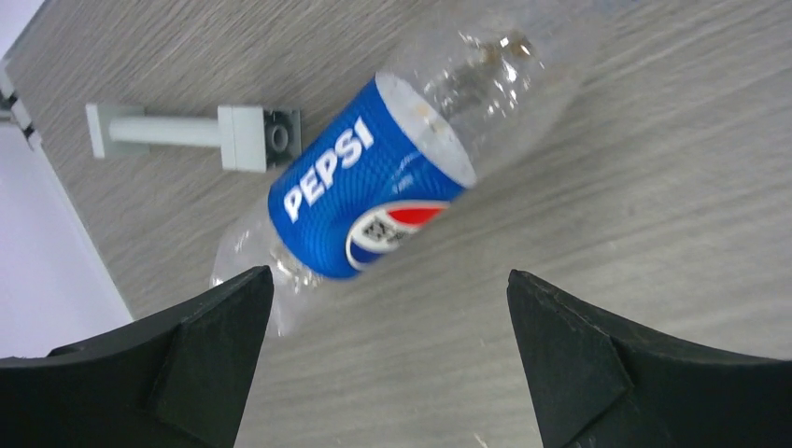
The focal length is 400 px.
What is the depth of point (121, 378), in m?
0.067
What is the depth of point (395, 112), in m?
0.145
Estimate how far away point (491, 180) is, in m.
0.191
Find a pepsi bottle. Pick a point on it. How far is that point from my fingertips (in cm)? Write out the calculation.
Where the fingertips would meet: at (387, 275), depth ≈ 14.9 cm
Pepsi bottle: at (466, 97), depth ≈ 14.8 cm
Ahead = object depth - fingertip depth = 14.8 - 14.9 = -0.1 cm
Right of the fingertips ≈ 2.9 cm
Down from the fingertips ≈ -6.5 cm
Total distance = sqrt(ahead^2 + right^2 + down^2) = sqrt((-0.1)^2 + 2.9^2 + (-6.5)^2) = 7.1 cm
